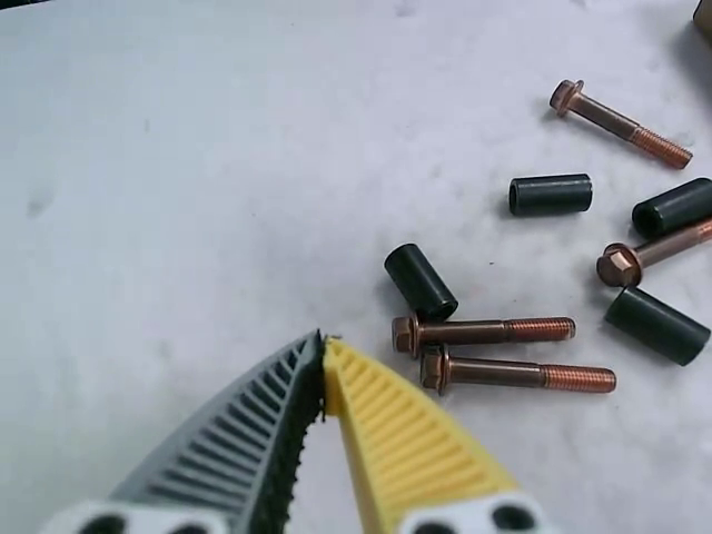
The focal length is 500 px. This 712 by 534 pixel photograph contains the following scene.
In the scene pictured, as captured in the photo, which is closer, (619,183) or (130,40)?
(619,183)

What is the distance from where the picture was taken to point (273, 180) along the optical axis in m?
0.266

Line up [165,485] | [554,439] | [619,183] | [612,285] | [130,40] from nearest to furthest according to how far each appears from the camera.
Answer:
1. [165,485]
2. [554,439]
3. [612,285]
4. [619,183]
5. [130,40]

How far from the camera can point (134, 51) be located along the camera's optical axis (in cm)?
34.0

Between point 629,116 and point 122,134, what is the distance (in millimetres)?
283

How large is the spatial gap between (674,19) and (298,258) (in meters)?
0.273

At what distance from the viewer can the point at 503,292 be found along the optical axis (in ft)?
0.718

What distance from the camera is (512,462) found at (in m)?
0.184

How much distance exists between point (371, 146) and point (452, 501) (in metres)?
0.218

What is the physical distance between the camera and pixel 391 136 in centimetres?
27.5

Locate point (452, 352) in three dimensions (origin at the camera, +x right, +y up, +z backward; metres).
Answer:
(0.039, -0.035, -0.206)

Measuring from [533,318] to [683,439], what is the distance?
0.067 meters

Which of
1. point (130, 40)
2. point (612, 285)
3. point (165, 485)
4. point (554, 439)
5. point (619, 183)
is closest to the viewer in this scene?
point (165, 485)

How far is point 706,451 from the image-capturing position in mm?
180

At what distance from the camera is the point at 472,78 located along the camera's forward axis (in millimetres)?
292

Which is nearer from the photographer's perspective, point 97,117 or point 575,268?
point 575,268

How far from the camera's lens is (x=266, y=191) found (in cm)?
26.2

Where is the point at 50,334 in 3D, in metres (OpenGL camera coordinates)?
(-0.140, -0.031, -0.229)

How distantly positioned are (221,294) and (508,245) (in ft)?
0.440

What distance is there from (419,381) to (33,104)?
0.983ft

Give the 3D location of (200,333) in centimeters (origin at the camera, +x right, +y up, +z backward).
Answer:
(-7.0, -2.9, -22.2)

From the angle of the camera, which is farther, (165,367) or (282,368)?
(165,367)

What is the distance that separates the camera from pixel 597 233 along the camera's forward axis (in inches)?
9.05
